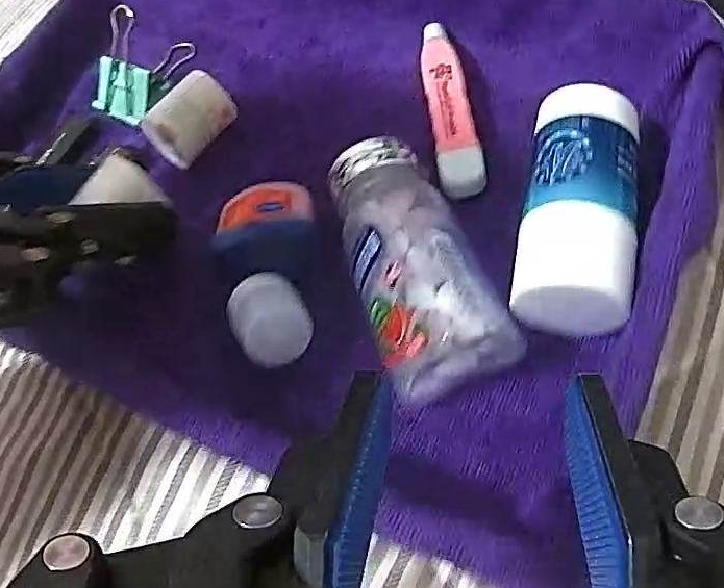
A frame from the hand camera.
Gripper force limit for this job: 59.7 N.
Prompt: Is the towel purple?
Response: Yes, it is.

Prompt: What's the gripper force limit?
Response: 59.7 N

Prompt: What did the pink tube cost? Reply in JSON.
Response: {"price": null, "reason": "can't tell from the photo"}

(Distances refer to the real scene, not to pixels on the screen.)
Prompt: Quick check: how far is point 705,419 from point 209,501?
Response: About 15.9 centimetres.

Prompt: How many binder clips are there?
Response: There is one binder clip.

Prompt: Need the closer of point 483,570 and point 209,501 to the camera.
Response: Point 483,570.

Prompt: 40 centimetres: is the blue-and-white bottle at 574,206 farther than that from the camera?
Response: No.

Prompt: Calculate the distance from the blue-and-white bottle at 574,206 to the spot at 261,237.
Response: About 9.9 centimetres.

